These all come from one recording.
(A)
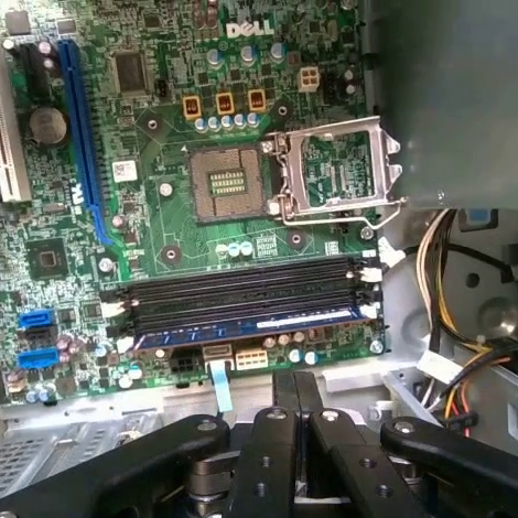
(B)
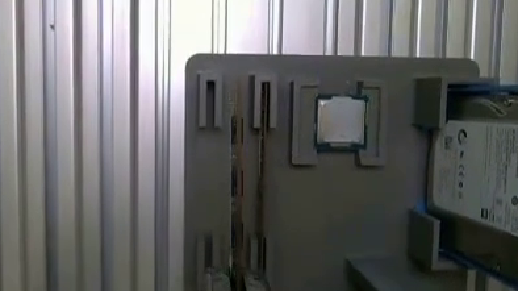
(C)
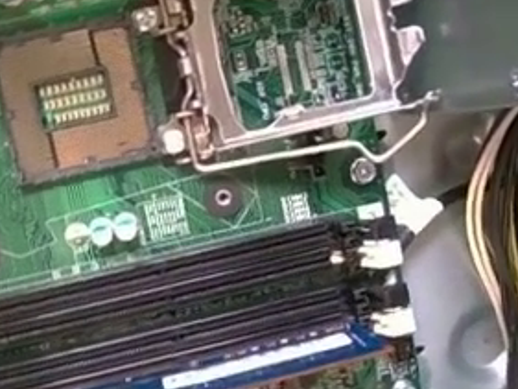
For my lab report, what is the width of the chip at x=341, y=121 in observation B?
3cm
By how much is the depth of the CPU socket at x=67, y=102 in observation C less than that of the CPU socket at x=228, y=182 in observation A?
4cm
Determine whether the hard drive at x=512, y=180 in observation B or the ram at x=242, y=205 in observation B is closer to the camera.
the hard drive
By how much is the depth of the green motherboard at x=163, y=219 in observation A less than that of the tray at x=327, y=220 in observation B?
11cm
